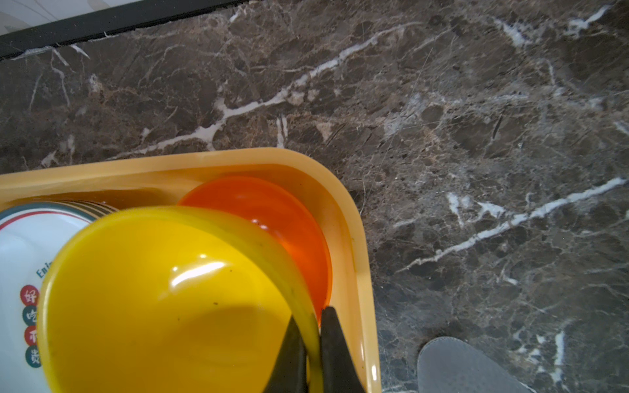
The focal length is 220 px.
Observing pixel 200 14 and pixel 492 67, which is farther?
pixel 200 14

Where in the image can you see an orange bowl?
[272, 210]

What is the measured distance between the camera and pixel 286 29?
0.599ft

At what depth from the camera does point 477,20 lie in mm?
168

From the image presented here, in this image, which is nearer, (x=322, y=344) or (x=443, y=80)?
(x=322, y=344)

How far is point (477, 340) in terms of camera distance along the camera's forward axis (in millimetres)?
179

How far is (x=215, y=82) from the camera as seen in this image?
191 mm

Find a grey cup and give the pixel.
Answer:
[463, 367]

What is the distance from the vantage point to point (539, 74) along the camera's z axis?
0.165m

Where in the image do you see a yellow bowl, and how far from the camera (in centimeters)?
[163, 299], 11.3 centimeters

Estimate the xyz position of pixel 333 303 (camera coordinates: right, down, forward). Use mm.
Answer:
(16, 85, 182)

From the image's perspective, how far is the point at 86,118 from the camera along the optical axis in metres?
0.205

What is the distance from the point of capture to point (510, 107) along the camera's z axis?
168mm

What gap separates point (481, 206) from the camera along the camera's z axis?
0.174m

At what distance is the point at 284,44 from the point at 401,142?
0.123 meters

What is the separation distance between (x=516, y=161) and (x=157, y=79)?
306 millimetres

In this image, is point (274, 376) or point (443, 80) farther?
point (443, 80)

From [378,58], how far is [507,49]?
0.315 ft

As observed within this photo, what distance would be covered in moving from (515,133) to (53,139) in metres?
0.404

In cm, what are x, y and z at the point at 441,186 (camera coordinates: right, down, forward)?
(10.1, -0.6, 17.6)
